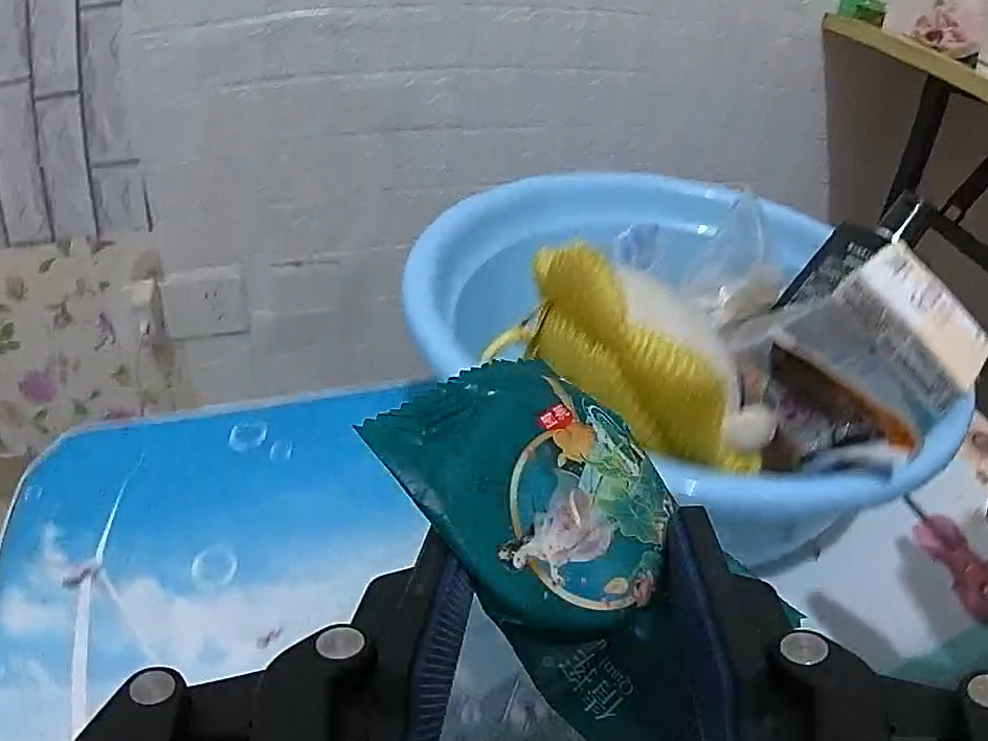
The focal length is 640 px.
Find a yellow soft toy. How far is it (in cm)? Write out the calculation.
Location: (612, 329)
Edge pixels: (541, 302), (772, 432)
Size in pixels = √((772 − 541)² + (432 − 302)²) = 265 px
Physical size ≈ 7.9 cm
Distance from the camera = focal length × physical size / size in pixels = 640 × 7.9 / 265 = 19.1 cm
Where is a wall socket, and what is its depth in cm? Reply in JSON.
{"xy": [199, 300], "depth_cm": 72.7}
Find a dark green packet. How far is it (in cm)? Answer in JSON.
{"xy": [537, 485], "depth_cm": 10.8}
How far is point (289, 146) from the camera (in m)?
0.66
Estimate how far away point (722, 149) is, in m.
0.86
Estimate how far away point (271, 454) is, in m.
0.29
